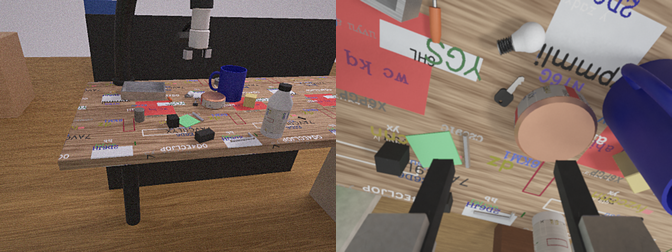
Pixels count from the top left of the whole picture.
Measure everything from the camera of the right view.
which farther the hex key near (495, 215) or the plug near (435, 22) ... The hex key
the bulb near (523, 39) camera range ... 0.160 meters
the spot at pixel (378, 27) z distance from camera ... 0.179 meters
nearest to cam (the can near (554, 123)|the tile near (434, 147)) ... The can
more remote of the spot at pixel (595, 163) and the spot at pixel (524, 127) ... The spot at pixel (595, 163)
